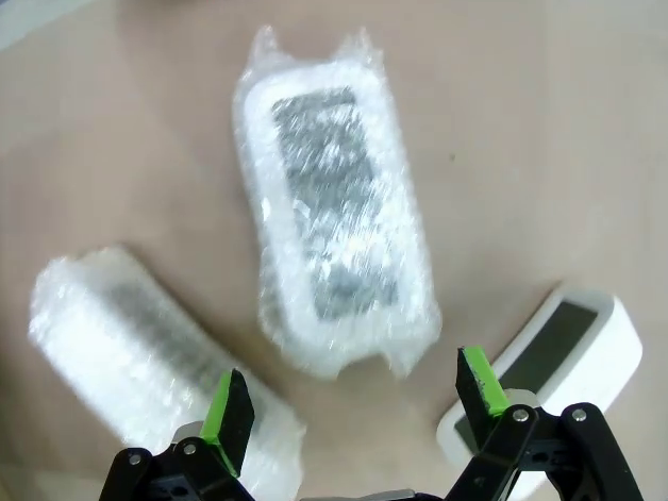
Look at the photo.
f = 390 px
Estimate the distance from the camera to the bare clock @ column 555, row 358. Roughly is fine.

about 19cm

From the camera's point of view, is the surface at column 388, row 48 more than 50cm away?

no

Pick the farther one: the surface at column 79, row 391 or the surface at column 24, row 279.

the surface at column 24, row 279

I'm wondering how far the bare clock @ column 555, row 358 is from the surface at column 639, row 124. Roughly is fine.

about 21cm

Depth of the surface at column 35, row 142 from the viewer? Roughly is fine.

about 22cm

